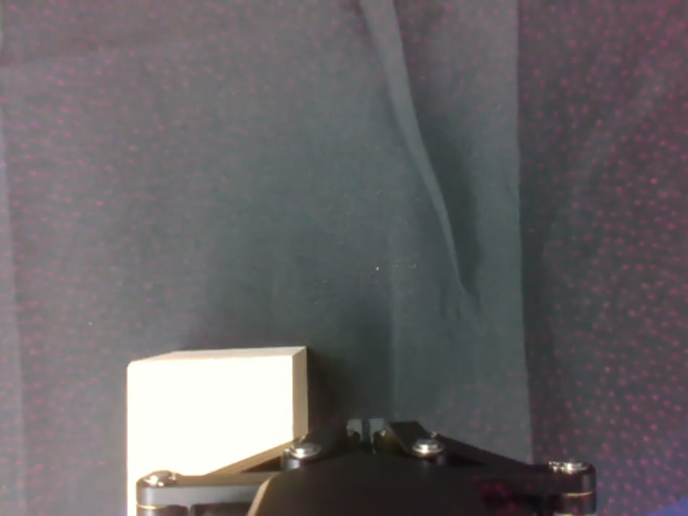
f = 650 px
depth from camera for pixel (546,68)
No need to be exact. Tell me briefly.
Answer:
Maybe 304 mm.
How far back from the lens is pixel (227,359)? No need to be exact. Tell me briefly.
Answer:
I'd say 243 mm.
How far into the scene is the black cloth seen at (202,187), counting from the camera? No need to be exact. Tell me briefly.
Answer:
Around 306 mm.
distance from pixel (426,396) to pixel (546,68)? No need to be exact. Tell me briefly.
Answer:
roughly 165 mm
